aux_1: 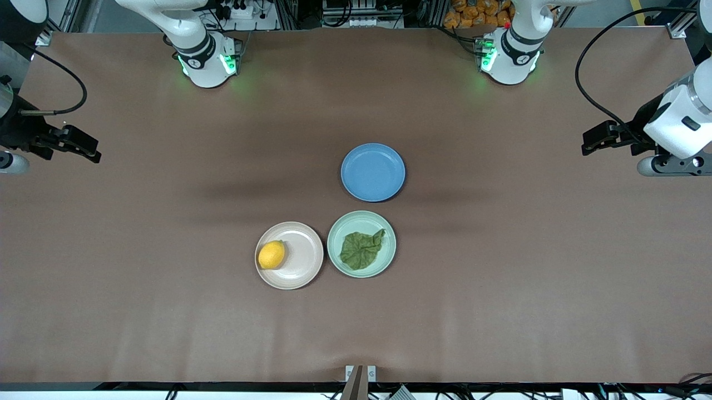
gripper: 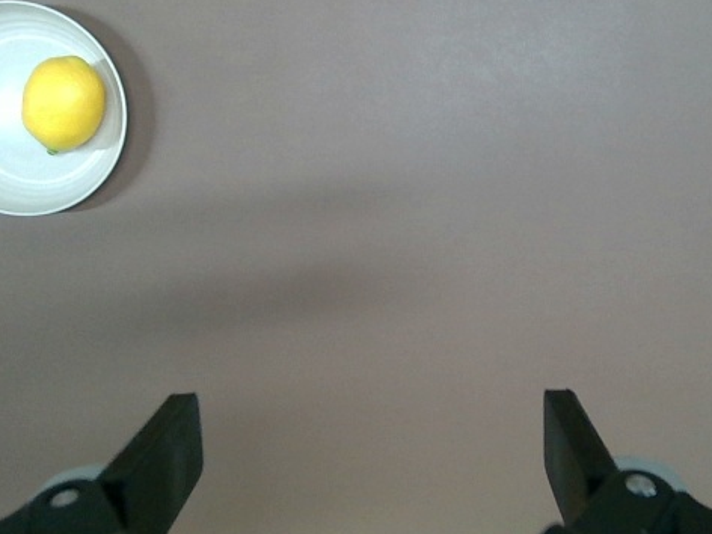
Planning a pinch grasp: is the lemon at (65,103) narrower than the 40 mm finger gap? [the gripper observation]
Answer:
No.
